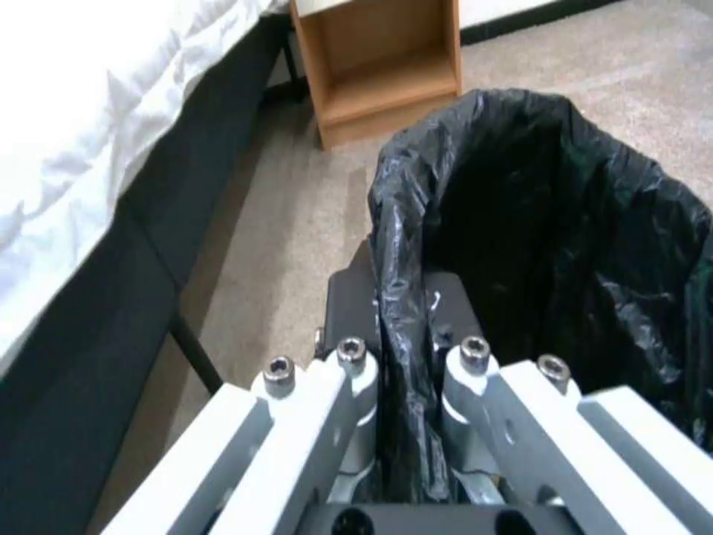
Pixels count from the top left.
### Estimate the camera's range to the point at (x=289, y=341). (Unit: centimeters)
66

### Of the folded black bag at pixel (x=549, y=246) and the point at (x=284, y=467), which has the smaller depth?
point at (x=284, y=467)

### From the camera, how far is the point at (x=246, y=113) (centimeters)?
78

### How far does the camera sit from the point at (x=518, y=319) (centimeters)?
22

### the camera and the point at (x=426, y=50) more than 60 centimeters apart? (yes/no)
Yes.

